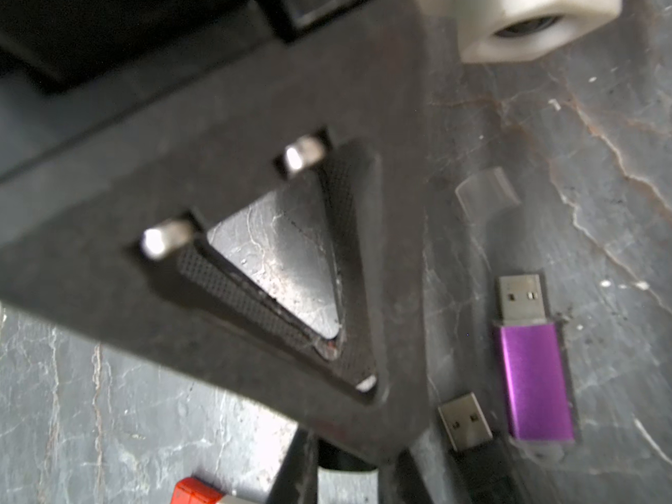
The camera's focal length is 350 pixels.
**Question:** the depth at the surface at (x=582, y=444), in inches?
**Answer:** Depth: 4.0 in.

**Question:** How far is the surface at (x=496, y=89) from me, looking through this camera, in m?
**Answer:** It's roughly 0.125 m from the lens.

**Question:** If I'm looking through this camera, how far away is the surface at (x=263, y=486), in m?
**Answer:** I'd say 0.130 m.

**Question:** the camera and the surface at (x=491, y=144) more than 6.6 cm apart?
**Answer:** Yes.

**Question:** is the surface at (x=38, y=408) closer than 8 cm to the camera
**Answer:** No.

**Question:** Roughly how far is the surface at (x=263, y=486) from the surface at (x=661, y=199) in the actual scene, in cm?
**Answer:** About 16.2 cm, straight-line.

